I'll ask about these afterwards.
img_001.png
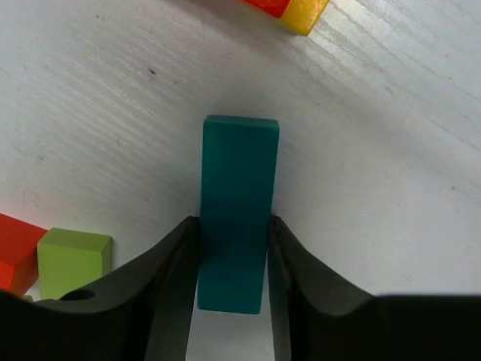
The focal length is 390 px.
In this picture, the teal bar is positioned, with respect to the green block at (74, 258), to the right.
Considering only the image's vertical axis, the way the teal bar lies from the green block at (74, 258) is up.
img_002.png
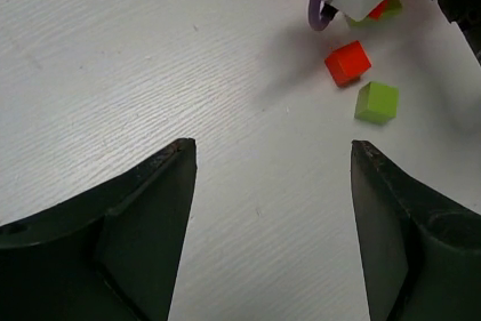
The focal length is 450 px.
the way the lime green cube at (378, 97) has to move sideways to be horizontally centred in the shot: left.
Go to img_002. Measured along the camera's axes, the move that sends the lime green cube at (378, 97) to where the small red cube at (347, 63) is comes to 0.02 m left, 0.03 m up and 0.00 m back.
